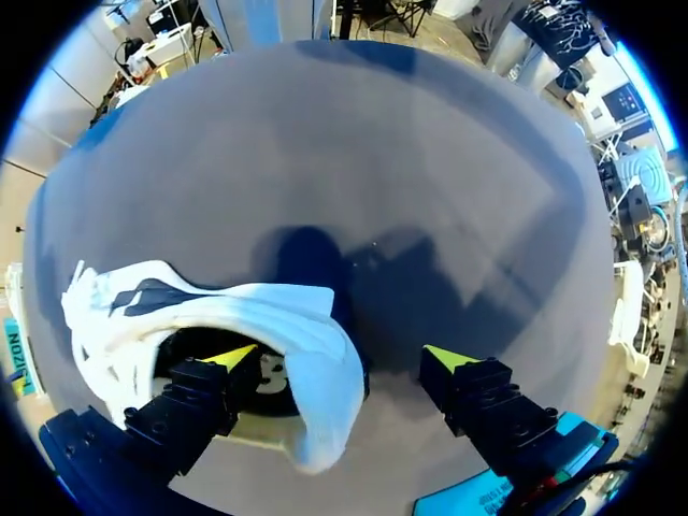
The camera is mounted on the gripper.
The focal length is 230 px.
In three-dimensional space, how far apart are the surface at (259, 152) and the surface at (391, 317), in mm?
about 182 millimetres
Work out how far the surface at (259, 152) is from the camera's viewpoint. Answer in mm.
about 174 millimetres
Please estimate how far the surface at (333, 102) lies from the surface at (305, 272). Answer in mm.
about 166 millimetres
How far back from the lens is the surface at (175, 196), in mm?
about 165 millimetres
